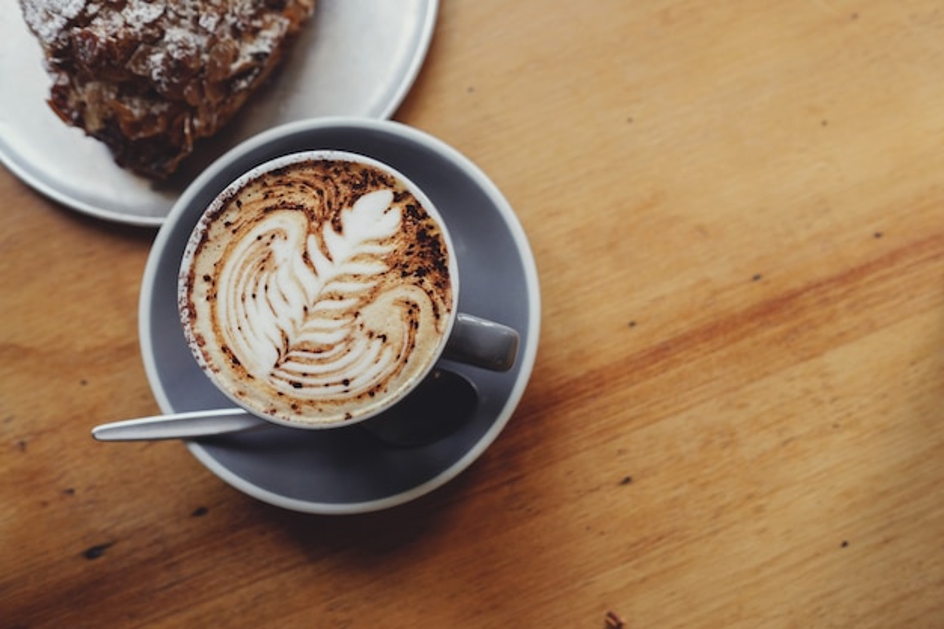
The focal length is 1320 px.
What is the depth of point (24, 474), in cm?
49.7
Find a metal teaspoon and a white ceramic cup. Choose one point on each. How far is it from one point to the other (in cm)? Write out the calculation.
Metal teaspoon: pixel (391, 427), depth ≈ 47.1 cm
White ceramic cup: pixel (293, 305), depth ≈ 43.3 cm
Difference in the image plane ≈ 5.3 cm
Depth difference = 47.1 - 43.3 = 3.8 cm
Total distance = √(difference in the image plane² + depth difference²) = √(5.3² + 3.8²) = 6.5 cm
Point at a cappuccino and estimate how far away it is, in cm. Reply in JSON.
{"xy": [317, 290], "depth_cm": 43.1}
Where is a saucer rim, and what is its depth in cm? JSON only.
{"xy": [498, 207], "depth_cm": 47.0}
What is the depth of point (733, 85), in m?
0.509
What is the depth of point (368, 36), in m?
0.499
